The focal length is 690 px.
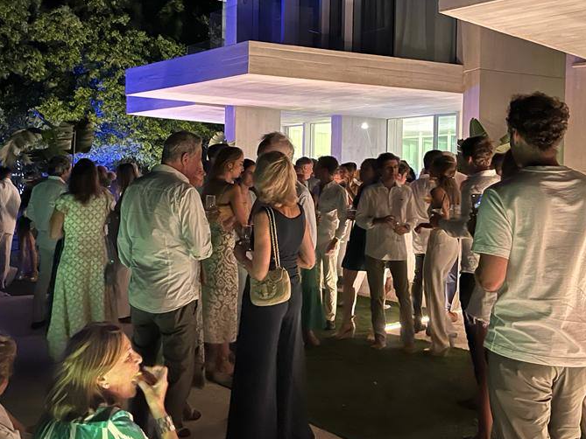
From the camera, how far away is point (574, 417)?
3073 millimetres

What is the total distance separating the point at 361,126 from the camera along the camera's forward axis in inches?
640

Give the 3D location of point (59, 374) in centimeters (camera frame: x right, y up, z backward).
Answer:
(-82, -55, -237)

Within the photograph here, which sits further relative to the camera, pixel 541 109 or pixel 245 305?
pixel 245 305

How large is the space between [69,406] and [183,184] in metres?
2.14

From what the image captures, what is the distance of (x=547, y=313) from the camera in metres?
3.00

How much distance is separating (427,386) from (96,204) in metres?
3.23

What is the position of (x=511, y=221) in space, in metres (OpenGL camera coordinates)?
(0.92, -0.01, -2.99)

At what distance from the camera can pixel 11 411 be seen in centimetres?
507

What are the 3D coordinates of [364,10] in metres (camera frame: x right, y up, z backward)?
(1.47, 4.31, -14.09)

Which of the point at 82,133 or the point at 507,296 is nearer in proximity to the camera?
the point at 507,296

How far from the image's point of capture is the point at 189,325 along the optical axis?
14.5ft

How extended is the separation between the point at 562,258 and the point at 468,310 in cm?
165

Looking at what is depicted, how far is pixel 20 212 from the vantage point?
11.6 m

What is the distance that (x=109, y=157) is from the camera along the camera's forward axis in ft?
80.7

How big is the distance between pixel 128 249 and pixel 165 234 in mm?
346

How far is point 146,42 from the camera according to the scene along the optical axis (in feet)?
82.8

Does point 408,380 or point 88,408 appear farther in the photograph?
point 408,380

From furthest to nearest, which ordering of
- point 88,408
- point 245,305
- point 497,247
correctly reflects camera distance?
point 245,305, point 497,247, point 88,408

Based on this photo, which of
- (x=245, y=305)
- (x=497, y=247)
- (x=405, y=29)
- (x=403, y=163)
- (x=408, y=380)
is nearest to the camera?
(x=497, y=247)

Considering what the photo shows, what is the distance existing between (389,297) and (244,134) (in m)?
6.72

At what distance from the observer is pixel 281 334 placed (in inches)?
167

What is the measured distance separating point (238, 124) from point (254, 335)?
452 inches
